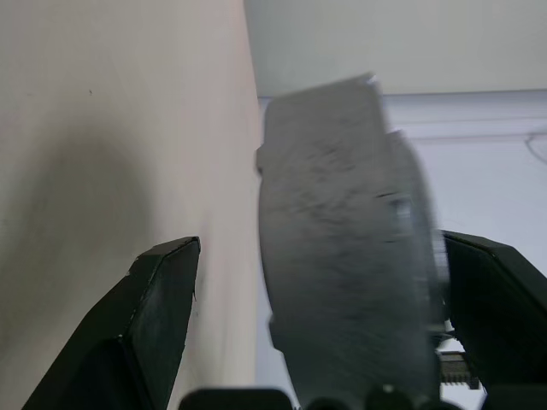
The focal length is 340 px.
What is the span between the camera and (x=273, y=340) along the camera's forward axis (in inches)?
3.05

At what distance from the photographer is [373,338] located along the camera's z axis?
0.238 ft

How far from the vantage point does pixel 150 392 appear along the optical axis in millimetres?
64

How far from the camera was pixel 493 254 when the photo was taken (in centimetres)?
7.4

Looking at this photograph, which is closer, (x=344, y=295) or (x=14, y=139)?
(x=344, y=295)

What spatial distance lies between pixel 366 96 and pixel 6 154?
0.10 m

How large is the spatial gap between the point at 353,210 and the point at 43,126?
106mm

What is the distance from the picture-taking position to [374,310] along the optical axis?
0.07 metres

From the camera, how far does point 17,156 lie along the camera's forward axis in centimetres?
10.2

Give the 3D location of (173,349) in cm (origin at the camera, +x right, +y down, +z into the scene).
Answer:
(-2.4, 3.3, 7.8)

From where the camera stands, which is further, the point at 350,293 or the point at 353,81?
the point at 353,81

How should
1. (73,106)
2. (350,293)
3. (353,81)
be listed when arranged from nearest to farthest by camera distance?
1. (350,293)
2. (353,81)
3. (73,106)

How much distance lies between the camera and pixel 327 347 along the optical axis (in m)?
0.07

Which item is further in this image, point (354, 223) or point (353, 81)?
point (353, 81)

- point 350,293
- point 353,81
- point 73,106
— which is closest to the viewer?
point 350,293

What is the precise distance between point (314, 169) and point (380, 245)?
24 millimetres

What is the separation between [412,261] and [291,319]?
0.095 ft

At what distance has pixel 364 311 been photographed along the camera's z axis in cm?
7.3

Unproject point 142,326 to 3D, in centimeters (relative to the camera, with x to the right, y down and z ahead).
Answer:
(-2.6, 2.3, 6.5)

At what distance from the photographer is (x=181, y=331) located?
8.7 cm

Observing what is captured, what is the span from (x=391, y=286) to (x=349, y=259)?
0.01 meters

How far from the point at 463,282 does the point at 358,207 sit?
3.4 centimetres

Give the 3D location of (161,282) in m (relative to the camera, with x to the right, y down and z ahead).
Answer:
(-0.026, 0.017, 0.076)
